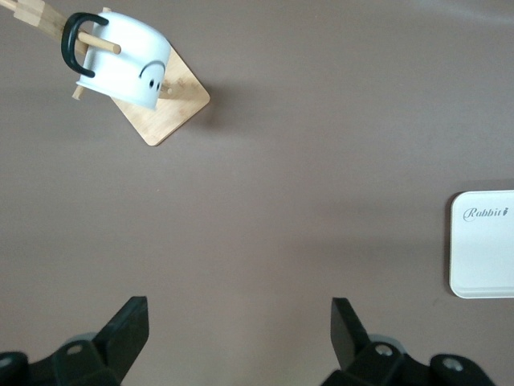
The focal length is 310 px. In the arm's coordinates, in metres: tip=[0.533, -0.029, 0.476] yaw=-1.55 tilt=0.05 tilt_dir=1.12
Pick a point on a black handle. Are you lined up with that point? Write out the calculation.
Black handle: pixel (75, 20)
Going straight down, the gripper lands at: (265, 211)
Error right in the picture ≈ -0.177 m
Error up in the picture ≈ 0.231 m
Picture right, in the arm's axes = (cos(yaw), sin(yaw)) = (cos(-1.55), sin(-1.55)) = (0.021, -1.000)
Picture up, in the arm's axes = (-sin(yaw), cos(yaw)) = (1.000, 0.021)
Move = error right · picture right + error up · picture up = -0.177 · (0.021, -1.000) + 0.231 · (1.000, 0.021) = (0.227, 0.182) m
New position = tip + move = (0.533, -0.029) + (0.227, 0.182) = (0.760, 0.153) m
Distance to move = √(0.227² + 0.182²) = 0.291 m
Lined up (within 0.02 m)? 0.291 ≥ 0.02, so no
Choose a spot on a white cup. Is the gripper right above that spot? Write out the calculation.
White cup: pixel (129, 76)
Going straight down, the gripper lands at: (265, 211)
Error right in the picture ≈ -0.138 m
Error up in the picture ≈ 0.184 m
Picture right, in the arm's axes = (cos(yaw), sin(yaw)) = (cos(-1.55), sin(-1.55)) = (0.021, -1.000)
Picture up, in the arm's axes = (-sin(yaw), cos(yaw)) = (1.000, 0.021)
Move = error right · picture right + error up · picture up = -0.138 · (0.021, -1.000) + 0.184 · (1.000, 0.021) = (0.181, 0.142) m
New position = tip + move = (0.533, -0.029) + (0.181, 0.142) = (0.714, 0.113) m
Distance to move = √(0.181² + 0.142²) = 0.230 m
Lined up (within 0.02 m)? 0.230 ≥ 0.02, so no
